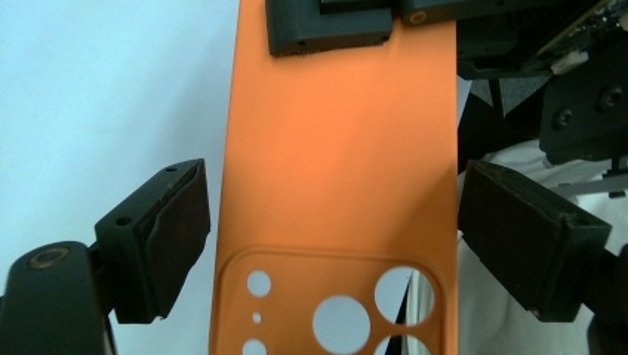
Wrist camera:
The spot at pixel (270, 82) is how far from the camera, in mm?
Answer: 105mm
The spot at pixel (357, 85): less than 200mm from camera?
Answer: yes
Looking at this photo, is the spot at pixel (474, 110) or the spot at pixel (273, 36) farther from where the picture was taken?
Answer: the spot at pixel (474, 110)
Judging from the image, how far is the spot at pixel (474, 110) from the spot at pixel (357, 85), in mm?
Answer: 278mm
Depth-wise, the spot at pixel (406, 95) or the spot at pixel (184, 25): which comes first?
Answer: the spot at pixel (406, 95)
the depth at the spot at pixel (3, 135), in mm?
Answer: 189mm
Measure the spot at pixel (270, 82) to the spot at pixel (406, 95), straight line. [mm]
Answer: 44mm
